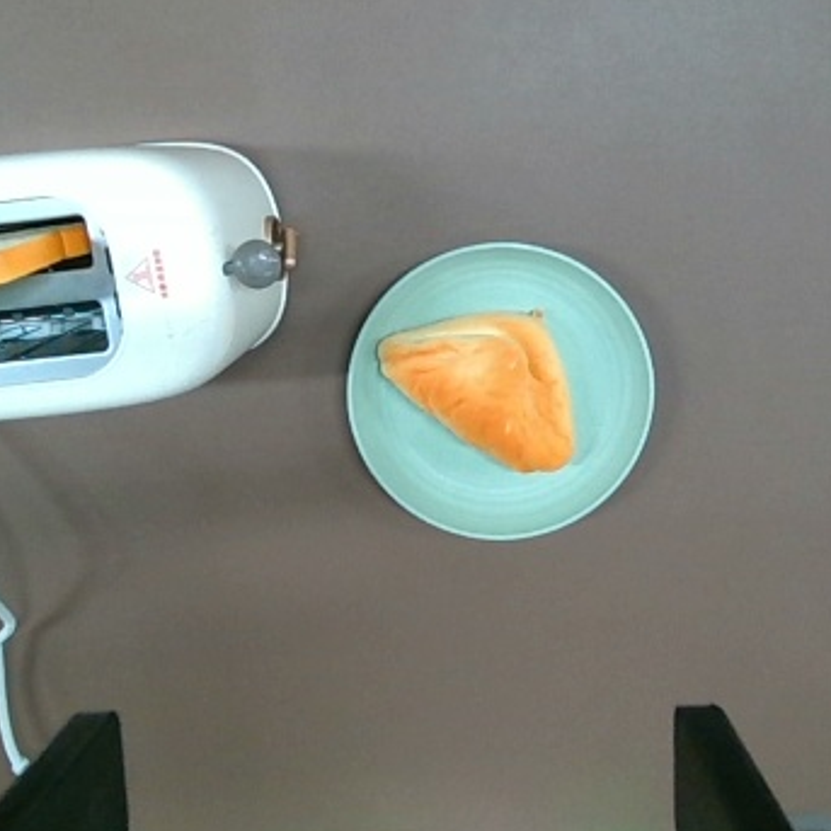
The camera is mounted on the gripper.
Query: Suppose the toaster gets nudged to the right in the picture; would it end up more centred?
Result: yes
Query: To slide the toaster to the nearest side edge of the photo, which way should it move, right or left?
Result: left
